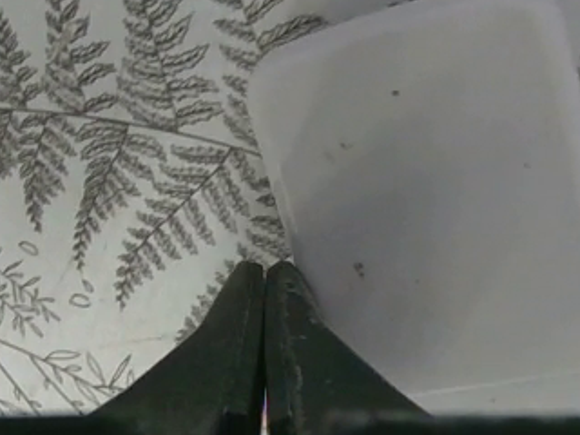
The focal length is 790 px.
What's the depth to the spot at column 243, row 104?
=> 15.4 centimetres
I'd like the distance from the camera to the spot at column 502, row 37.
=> 13.0 centimetres
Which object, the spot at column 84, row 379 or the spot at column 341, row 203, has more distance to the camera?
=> The spot at column 84, row 379
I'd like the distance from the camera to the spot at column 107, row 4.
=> 15.6 centimetres
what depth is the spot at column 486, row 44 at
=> 13.1 centimetres
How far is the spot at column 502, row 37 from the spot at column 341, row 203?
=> 4.0 centimetres
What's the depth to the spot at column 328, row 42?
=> 14.0 centimetres
